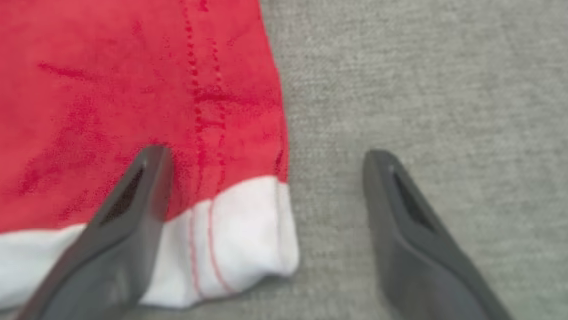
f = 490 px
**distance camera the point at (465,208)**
Its depth is about 9.3 cm.

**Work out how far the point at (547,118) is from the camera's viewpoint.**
That's 10.1 cm.

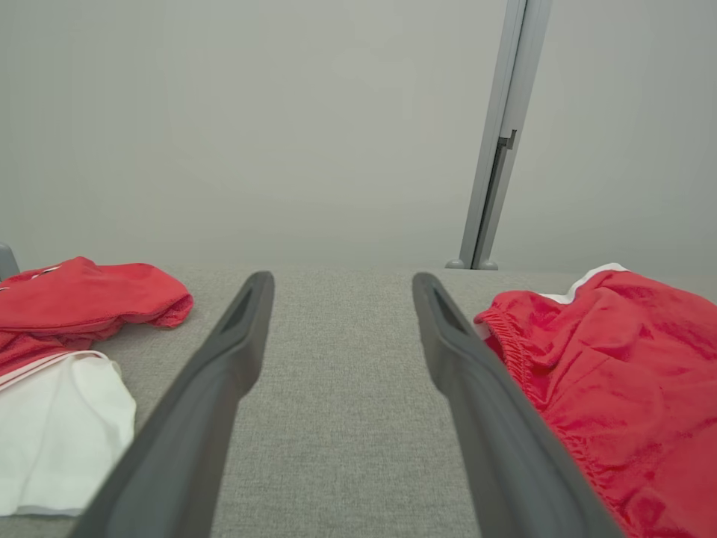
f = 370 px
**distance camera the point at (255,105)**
Its depth is about 61.5 cm.

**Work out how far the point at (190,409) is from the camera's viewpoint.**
That's 6.5 cm.

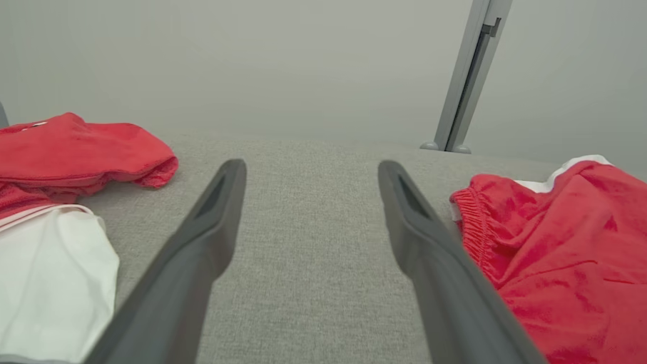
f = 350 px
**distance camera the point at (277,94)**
Its depth is about 69.0 cm.

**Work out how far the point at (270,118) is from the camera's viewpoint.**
That's 71.9 cm.

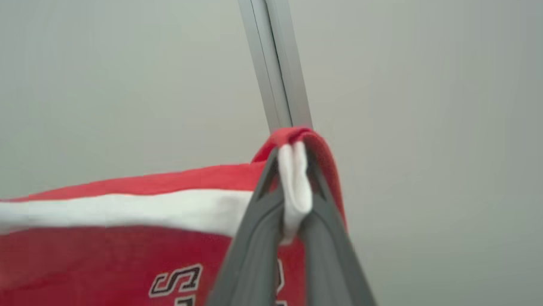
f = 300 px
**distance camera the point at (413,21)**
Its depth is about 36.4 cm.

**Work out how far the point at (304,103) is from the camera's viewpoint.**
That's 44.0 cm.

